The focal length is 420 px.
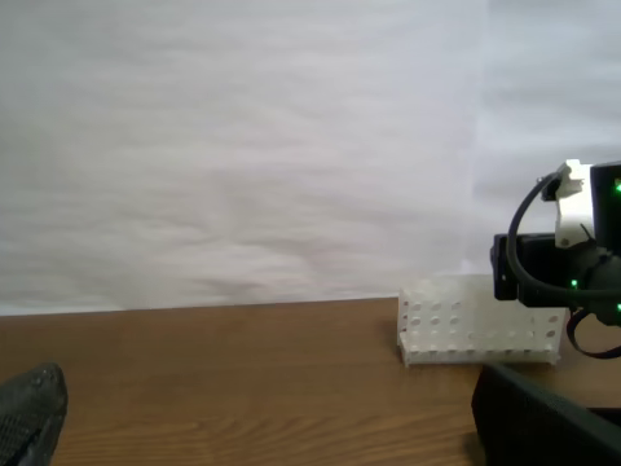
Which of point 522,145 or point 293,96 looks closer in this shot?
point 293,96

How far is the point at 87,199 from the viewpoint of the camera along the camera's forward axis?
62.0 centimetres

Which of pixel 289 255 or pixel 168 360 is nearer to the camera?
pixel 168 360

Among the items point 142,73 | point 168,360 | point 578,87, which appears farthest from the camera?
point 578,87

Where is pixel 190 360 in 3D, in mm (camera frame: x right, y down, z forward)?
(-157, 167, 534)

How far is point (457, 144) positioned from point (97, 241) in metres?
0.57

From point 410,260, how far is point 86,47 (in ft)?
1.90

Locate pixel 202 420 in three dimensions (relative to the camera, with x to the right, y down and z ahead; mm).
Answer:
(-115, 199, 434)

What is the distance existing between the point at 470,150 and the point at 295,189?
10.31 inches

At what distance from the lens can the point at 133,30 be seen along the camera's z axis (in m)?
0.56

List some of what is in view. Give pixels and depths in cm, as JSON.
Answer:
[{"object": "rack", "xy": [480, 322], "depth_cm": 51.0}]

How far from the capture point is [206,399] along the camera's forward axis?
46.5 cm

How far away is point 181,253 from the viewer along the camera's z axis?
656 mm

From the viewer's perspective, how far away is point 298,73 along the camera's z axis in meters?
0.59

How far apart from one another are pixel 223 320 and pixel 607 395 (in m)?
0.48

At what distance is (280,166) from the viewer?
626mm

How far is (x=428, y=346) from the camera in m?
0.52

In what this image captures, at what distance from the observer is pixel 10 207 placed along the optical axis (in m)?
0.61
